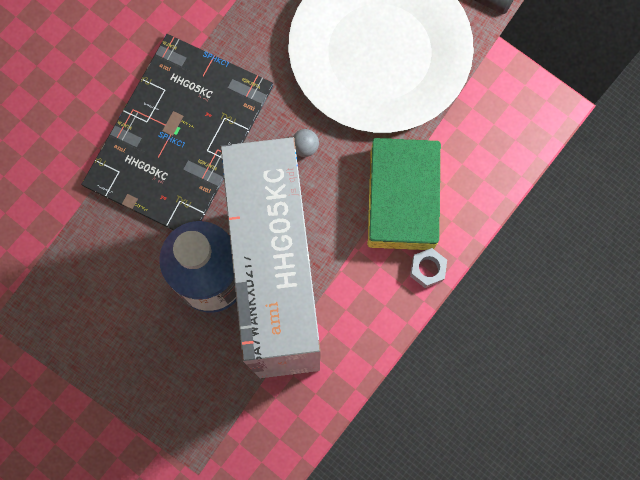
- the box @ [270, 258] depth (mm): 678
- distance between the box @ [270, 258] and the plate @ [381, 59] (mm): 334
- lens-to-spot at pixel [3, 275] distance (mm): 881
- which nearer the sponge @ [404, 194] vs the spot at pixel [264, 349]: spot at pixel [264, 349]
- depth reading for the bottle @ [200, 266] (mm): 747
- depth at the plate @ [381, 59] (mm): 926
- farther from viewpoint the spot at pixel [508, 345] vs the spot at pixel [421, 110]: spot at pixel [508, 345]
